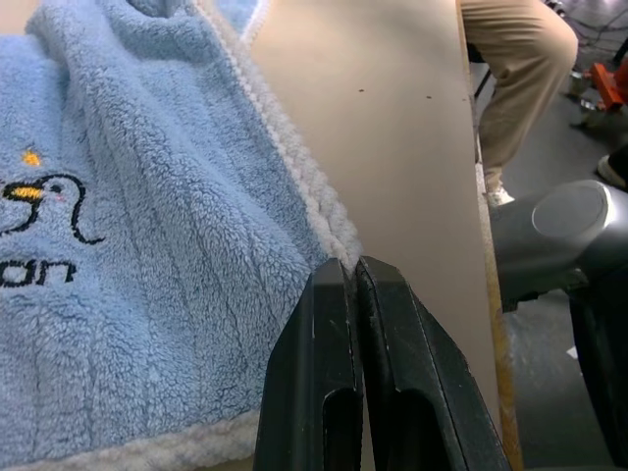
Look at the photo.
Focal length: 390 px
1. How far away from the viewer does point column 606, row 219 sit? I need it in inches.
Estimated at 11.5in.
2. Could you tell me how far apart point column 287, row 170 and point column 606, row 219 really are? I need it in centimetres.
The distance is about 29.2cm.
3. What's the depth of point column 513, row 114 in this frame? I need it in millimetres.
Around 909mm.
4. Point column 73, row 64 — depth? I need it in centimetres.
About 13.4cm.
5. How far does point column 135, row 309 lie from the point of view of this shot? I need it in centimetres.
Looks like 9.5cm.
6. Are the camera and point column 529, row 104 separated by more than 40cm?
Yes
